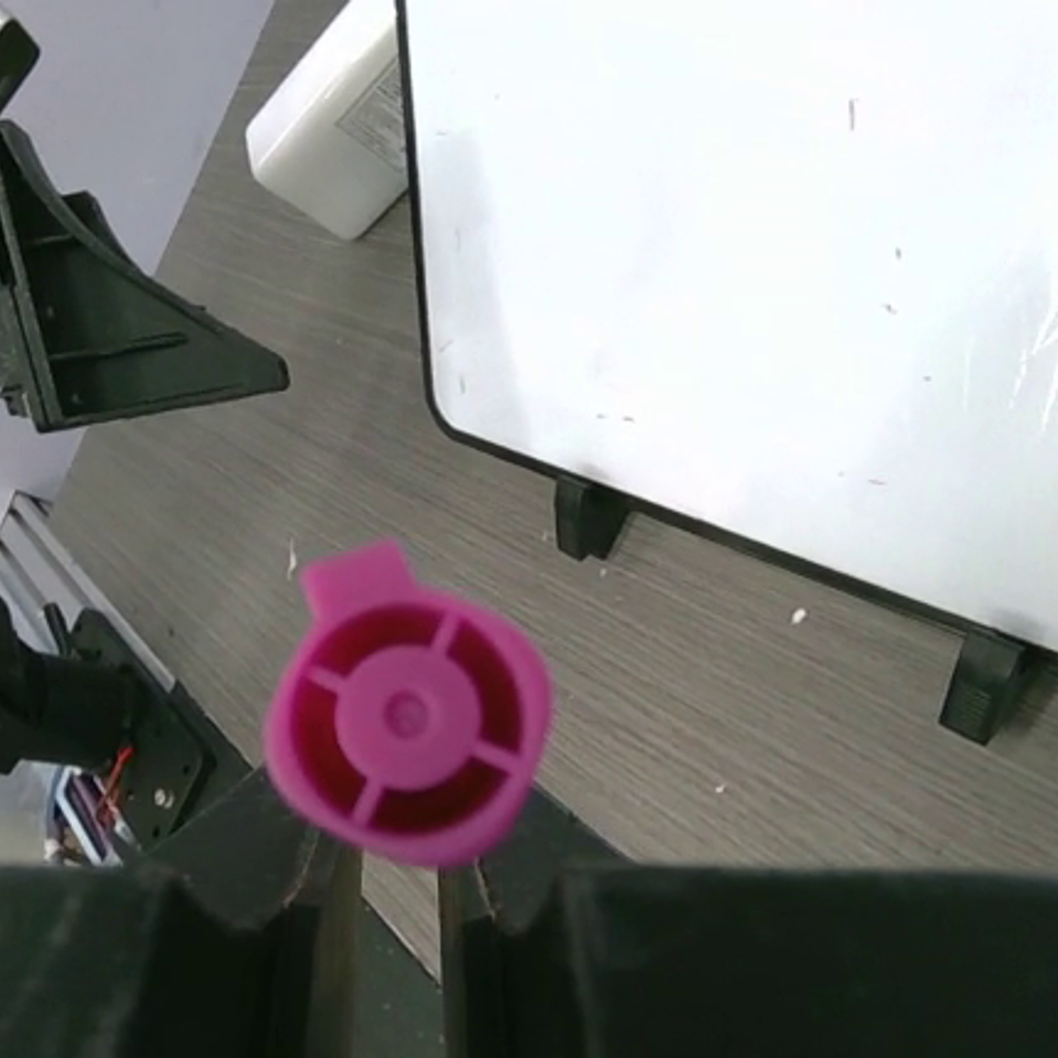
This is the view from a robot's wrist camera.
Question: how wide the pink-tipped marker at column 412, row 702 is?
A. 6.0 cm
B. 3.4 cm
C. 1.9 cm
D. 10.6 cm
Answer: C

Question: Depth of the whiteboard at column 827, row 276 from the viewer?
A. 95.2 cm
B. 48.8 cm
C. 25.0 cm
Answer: C

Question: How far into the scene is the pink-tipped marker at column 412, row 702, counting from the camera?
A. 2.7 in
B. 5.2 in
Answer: A

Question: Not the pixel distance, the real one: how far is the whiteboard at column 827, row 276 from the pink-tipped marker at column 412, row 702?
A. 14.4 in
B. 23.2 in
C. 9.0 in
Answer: C

